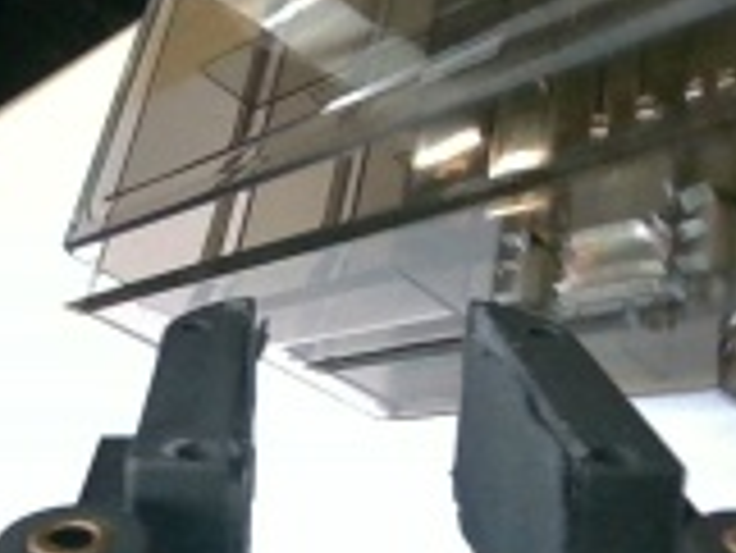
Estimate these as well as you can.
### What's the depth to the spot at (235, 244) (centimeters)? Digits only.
18.6

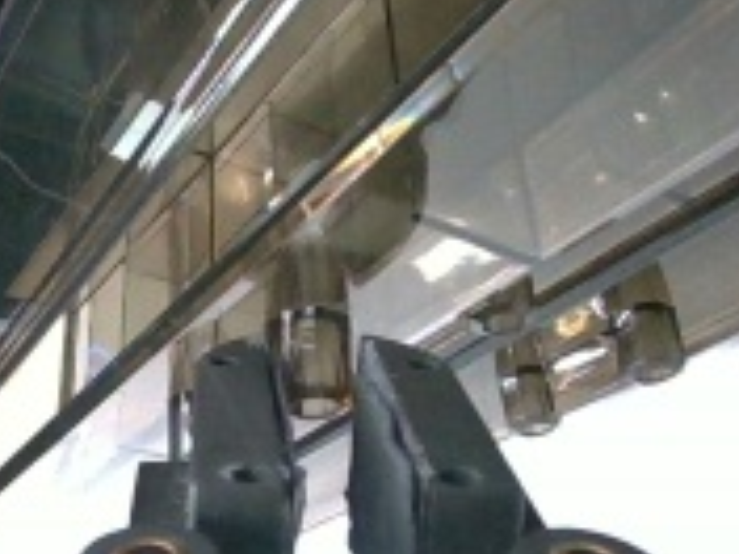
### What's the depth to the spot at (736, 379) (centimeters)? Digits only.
15.9

